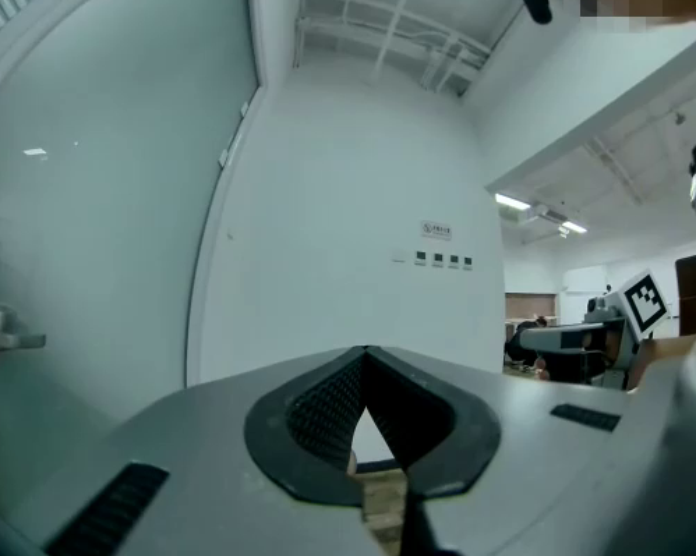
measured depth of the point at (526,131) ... 1.1m
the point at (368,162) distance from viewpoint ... 1.3m
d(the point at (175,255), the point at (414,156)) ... 1.7m
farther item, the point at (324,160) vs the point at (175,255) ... the point at (324,160)
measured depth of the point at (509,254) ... 4.4m
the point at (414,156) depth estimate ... 1.4m
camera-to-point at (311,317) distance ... 1.2m
